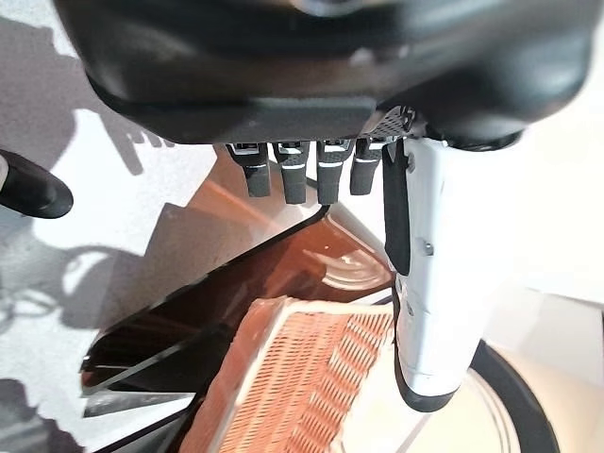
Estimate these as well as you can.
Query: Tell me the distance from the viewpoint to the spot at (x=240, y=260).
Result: 0.328 meters from the camera.
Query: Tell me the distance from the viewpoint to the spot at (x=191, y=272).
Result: 0.510 meters from the camera.
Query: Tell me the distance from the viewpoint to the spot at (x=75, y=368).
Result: 0.421 meters from the camera.
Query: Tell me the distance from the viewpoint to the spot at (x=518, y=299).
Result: 1.037 meters from the camera.
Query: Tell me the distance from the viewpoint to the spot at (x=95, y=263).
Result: 0.413 meters from the camera.
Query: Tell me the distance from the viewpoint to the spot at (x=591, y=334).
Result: 0.812 meters from the camera.
